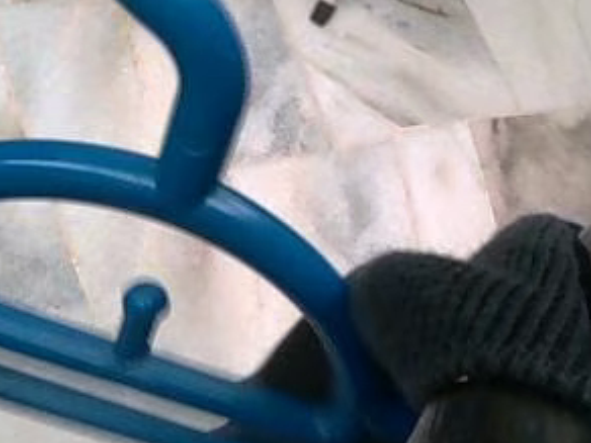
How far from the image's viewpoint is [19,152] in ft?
0.388

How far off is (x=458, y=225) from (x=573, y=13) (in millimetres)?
493

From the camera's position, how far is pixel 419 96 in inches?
45.38

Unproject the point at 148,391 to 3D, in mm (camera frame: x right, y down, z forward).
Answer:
(-24, 28, 140)

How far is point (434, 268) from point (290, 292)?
3.9cm

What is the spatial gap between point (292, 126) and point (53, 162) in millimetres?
967

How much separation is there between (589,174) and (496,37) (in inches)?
10.14

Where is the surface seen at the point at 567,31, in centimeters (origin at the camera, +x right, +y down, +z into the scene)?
(43.3, -30.4, 129.4)

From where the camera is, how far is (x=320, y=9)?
1161 mm

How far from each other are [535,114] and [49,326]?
113.3 cm

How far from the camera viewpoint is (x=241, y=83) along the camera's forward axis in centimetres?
9.9

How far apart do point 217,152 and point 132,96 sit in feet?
3.180

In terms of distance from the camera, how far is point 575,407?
0.193ft

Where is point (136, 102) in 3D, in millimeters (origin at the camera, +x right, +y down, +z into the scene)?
(-184, -139, 1045)

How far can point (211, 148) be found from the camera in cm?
10.4

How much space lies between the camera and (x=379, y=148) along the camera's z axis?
3.576 ft

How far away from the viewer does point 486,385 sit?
62mm

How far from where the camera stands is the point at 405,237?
1033mm
